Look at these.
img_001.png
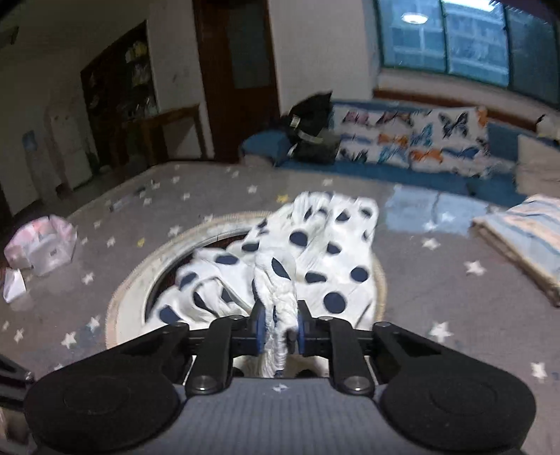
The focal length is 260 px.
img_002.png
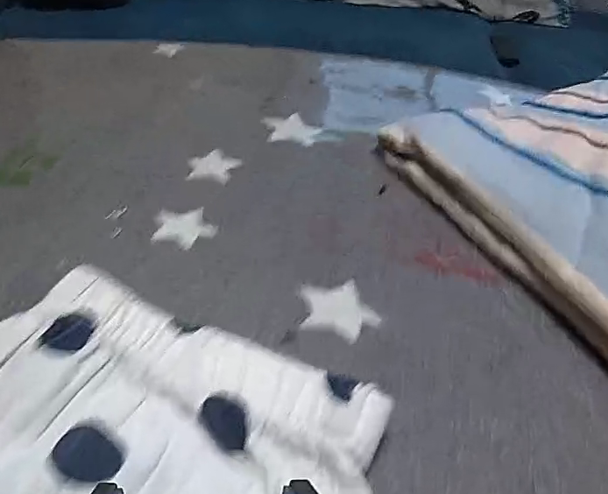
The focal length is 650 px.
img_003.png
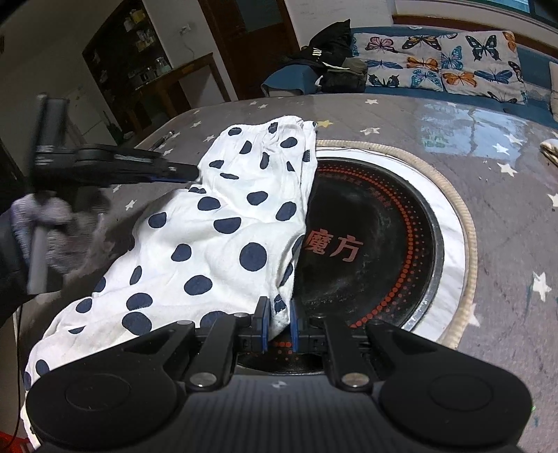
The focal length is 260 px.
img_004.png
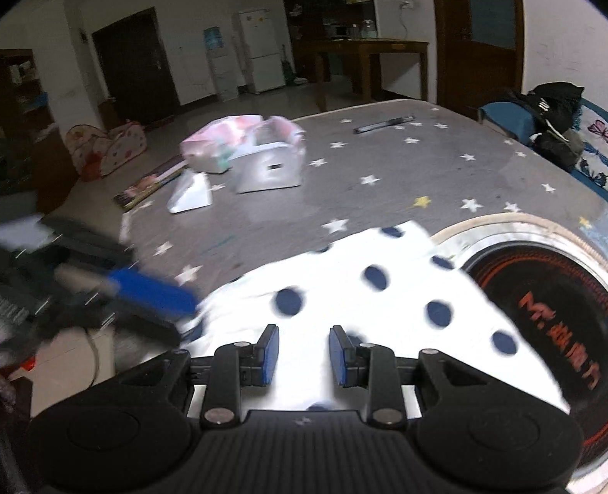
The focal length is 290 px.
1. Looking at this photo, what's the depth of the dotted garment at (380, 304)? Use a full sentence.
The camera sees the dotted garment at (380, 304) at a depth of 0.16 metres.
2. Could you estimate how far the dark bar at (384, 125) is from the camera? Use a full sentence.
Looking through the camera, the dark bar at (384, 125) is about 0.50 metres away.
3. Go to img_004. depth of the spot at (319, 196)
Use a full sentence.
The depth of the spot at (319, 196) is 0.35 metres.
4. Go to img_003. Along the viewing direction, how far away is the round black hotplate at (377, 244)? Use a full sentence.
The z-distance from the camera to the round black hotplate at (377, 244) is 0.19 metres.
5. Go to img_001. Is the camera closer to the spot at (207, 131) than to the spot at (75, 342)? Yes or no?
no
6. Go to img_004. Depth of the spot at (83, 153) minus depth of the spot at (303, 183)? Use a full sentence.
The additional distance from the camera to the spot at (83, 153), beyond the spot at (303, 183), is 2.40 metres.
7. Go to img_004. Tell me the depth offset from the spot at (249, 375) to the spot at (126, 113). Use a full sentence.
Depth-wise, the spot at (126, 113) exceeds the spot at (249, 375) by 3.76 metres.
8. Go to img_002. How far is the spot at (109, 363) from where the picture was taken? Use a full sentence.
From where the picture was taken, the spot at (109, 363) is about 0.20 metres away.
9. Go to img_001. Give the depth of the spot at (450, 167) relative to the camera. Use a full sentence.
From the look of it, the spot at (450, 167) is 1.39 metres from the camera.
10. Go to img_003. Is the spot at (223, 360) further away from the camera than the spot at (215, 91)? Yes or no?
no
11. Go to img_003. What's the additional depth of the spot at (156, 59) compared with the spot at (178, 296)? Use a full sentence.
The spot at (156, 59) is farther from the camera than the spot at (178, 296) by 2.14 metres.
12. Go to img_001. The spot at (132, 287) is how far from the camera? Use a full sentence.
From where the picture was taken, the spot at (132, 287) is about 0.29 metres away.
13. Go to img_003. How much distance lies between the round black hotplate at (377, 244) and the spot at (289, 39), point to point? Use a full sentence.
The real-world distance between the round black hotplate at (377, 244) and the spot at (289, 39) is approximately 2.35 metres.
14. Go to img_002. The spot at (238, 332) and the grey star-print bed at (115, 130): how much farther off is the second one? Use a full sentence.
The camera's distance to the grey star-print bed at (115, 130) is greater than its distance to the spot at (238, 332) by 0.10 metres.
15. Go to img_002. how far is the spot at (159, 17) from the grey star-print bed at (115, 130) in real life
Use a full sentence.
The Euclidean distance from the grey star-print bed at (115, 130) to the spot at (159, 17) measures 1.14 metres.
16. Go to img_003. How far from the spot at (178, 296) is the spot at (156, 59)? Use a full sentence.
The spot at (156, 59) and the spot at (178, 296) are 3.39 metres apart.
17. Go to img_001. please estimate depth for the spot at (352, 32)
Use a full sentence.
Relative to the camera, the spot at (352, 32) sits at a depth of 1.57 metres.
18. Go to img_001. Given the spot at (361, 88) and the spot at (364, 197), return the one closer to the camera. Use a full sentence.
Looking at the spot at (361, 88) and the spot at (364, 197), the camera sits closer to the spot at (364, 197).
